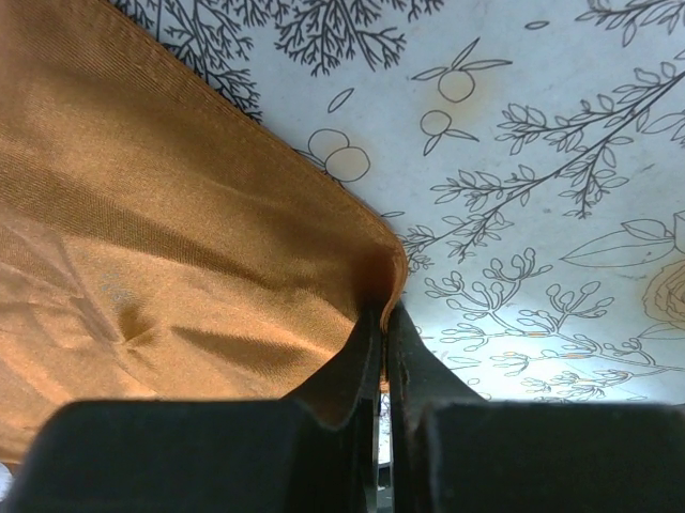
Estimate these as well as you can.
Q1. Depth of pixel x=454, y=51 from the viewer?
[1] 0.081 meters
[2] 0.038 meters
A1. 1

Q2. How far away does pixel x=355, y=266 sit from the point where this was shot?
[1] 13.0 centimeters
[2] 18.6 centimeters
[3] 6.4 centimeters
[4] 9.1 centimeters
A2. 1

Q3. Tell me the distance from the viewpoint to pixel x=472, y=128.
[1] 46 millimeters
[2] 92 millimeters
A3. 2

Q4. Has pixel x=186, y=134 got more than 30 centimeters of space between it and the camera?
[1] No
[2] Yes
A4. 1

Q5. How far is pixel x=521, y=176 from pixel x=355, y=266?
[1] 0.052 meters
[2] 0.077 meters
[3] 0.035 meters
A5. 1

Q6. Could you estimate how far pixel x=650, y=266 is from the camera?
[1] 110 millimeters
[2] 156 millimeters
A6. 1

